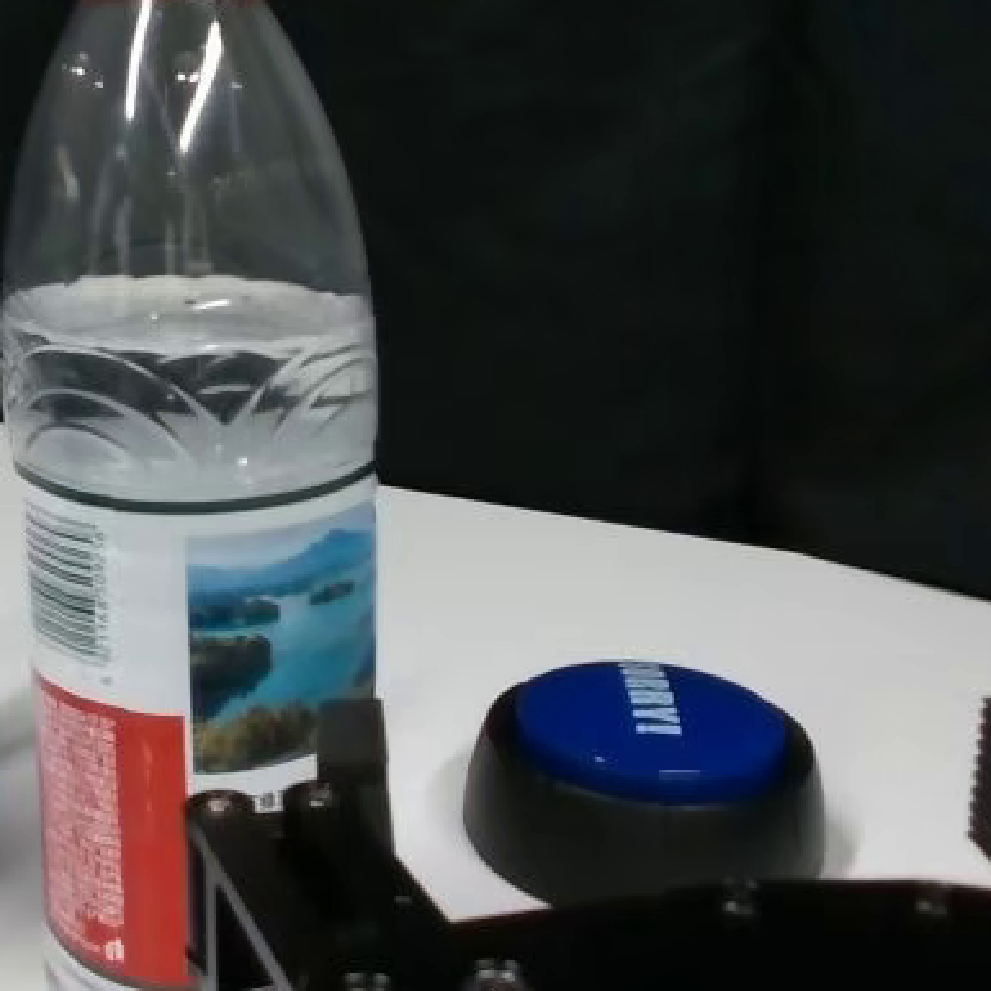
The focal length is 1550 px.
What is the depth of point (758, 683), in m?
0.486
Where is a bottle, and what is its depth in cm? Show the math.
Pixel: (189, 320)
Endpoints: (24, 484), (372, 470)
Size in pixels = sqrt((372 - 24)^2 + (484 - 470)^2) = 348 px
True size: about 5.7 cm
Depth = focal length * true size / size in pixels = 1550 * 5.7 / 348 = 25.4 cm
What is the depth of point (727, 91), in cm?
56.7
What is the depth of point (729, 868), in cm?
35.0
